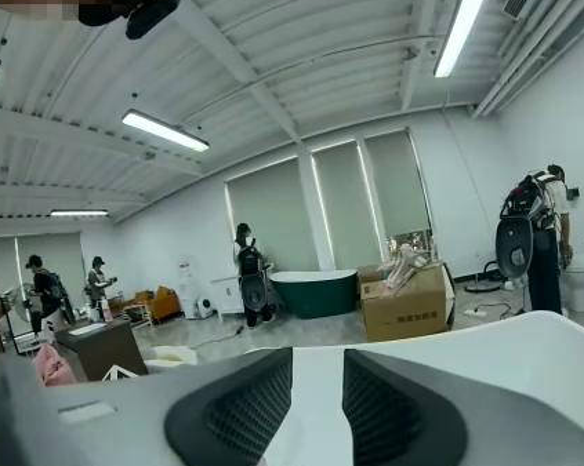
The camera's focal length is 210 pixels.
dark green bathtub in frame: Yep
